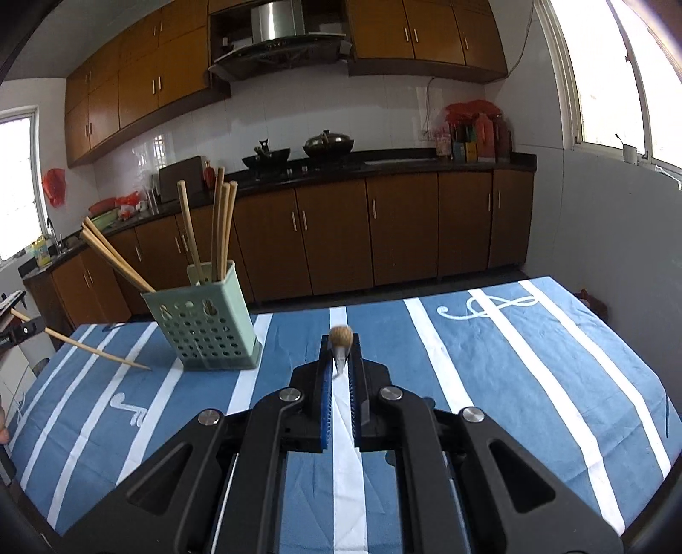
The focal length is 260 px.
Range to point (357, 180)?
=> About 132.9 cm
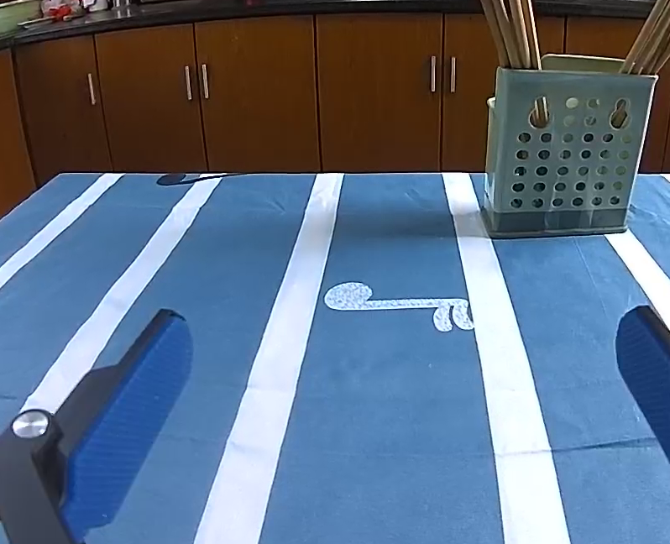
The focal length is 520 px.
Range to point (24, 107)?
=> About 160.8 cm
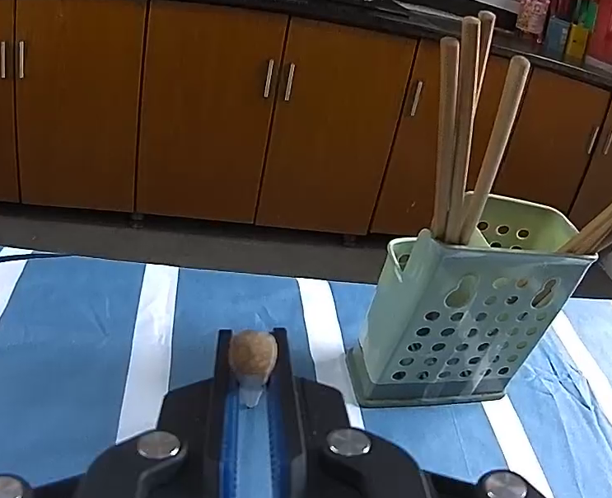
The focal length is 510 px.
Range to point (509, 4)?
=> About 183.5 cm
